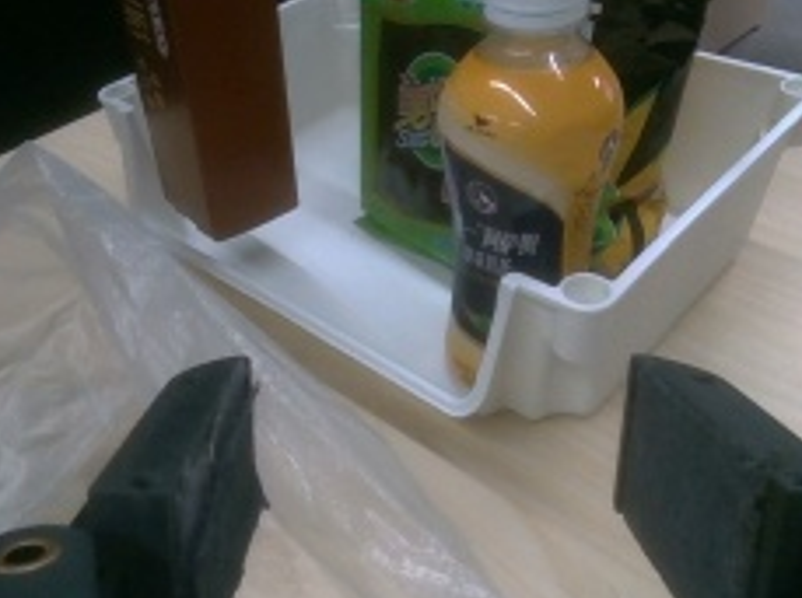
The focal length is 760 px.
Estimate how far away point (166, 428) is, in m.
0.082
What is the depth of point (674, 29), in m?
0.294
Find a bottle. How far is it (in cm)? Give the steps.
Location: (534, 96)
Edge pixels: (446, 162), (614, 162)
Size in pixels = 614 - 446 = 168 px
Actual size ≈ 5.4 cm
Depth = focal length · actual size / size in pixels = 760 · 5.4 / 168 = 24.4 cm
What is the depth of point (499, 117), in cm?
23.2
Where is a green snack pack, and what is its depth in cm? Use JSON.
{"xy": [401, 120], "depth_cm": 36.4}
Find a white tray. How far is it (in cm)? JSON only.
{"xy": [351, 288], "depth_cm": 38.4}
